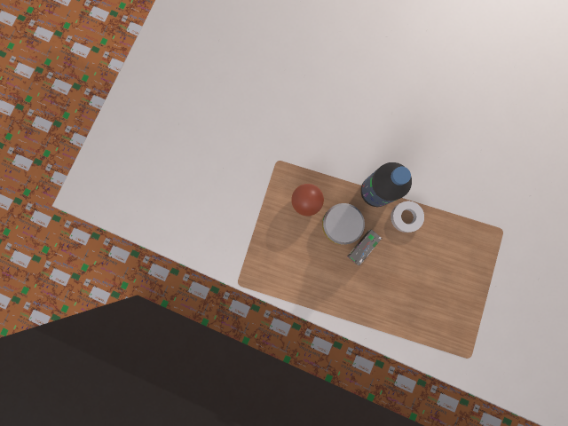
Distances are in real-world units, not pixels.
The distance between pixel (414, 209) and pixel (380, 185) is 15 centimeters.
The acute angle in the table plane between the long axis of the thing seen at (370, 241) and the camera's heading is 42 deg.
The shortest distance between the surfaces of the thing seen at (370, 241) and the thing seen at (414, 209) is 4 centimeters.
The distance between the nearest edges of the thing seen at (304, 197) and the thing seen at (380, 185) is 9 centimeters.
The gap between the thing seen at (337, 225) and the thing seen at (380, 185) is 3 centimeters.
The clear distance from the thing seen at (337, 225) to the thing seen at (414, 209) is 6 centimeters.
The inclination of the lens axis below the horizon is 84 deg.
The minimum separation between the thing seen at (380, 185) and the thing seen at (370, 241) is 5 centimeters.
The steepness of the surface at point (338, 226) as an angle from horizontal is 0 deg.
